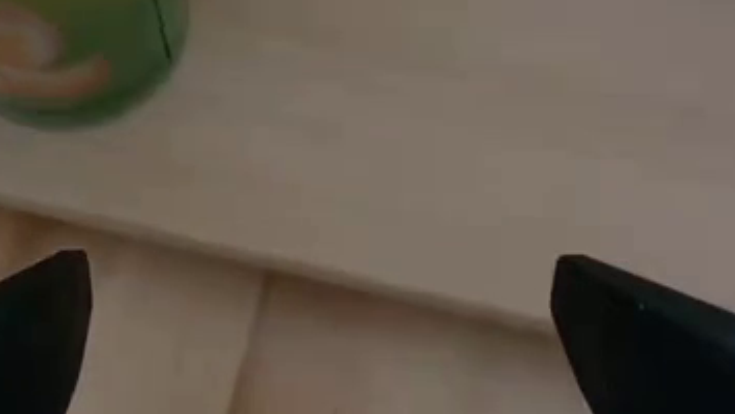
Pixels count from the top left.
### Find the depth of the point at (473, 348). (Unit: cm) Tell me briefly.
Estimated at 22 centimetres.

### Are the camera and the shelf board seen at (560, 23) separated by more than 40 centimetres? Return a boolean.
False

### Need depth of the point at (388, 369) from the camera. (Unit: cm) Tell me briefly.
That's 21 centimetres.

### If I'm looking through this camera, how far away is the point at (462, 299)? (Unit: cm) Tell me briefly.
It's 19 centimetres away.

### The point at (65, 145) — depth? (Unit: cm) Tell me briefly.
Approximately 17 centimetres.

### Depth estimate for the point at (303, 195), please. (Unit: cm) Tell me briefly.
Approximately 18 centimetres.

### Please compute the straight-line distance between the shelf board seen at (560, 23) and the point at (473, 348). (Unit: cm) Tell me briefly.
Straight line: 11 centimetres.

